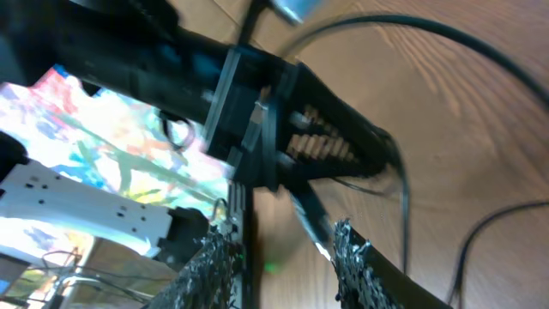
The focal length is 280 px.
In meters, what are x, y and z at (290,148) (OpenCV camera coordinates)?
(0.010, -0.002, 0.144)

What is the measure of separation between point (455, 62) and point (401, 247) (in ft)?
0.918

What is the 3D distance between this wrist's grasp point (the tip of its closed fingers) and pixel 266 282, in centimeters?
39.2

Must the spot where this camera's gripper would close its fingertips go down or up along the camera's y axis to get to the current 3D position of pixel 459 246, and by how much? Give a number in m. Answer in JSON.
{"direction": "down", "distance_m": 0.060}

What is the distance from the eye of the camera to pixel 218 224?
0.560 meters

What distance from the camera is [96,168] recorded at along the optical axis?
1142mm

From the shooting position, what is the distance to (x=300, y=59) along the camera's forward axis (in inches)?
31.02

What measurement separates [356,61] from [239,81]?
1.655 ft

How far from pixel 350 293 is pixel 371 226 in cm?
33.1

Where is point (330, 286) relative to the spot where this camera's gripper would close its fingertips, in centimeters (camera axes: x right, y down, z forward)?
(1.7, 0.2, -1.7)

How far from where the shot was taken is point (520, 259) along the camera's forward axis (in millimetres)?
244

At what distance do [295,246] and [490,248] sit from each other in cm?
25.4

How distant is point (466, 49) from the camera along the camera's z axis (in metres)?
0.398

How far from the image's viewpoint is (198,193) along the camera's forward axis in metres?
1.284

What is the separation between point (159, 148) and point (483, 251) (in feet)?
3.439

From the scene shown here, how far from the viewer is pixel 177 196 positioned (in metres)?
1.290

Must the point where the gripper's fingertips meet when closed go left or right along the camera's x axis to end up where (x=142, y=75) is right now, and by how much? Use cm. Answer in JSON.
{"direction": "left", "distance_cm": 7.6}

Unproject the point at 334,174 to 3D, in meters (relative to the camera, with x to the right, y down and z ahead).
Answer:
(0.034, 0.012, 0.151)

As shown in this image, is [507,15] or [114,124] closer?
[507,15]

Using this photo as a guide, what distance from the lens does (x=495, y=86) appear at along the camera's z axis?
0.340 meters

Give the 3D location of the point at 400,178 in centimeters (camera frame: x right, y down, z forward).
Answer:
(17.1, 3.3, 37.0)

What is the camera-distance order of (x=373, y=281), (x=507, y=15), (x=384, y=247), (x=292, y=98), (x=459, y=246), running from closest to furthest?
(x=373, y=281), (x=292, y=98), (x=459, y=246), (x=384, y=247), (x=507, y=15)

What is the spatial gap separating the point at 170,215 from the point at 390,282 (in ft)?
1.332

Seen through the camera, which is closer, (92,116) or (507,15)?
(507,15)

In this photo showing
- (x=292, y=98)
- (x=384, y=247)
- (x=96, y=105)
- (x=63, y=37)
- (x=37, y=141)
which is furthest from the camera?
(x=37, y=141)

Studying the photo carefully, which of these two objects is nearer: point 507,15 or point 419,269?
point 419,269

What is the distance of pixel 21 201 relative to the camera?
312 millimetres
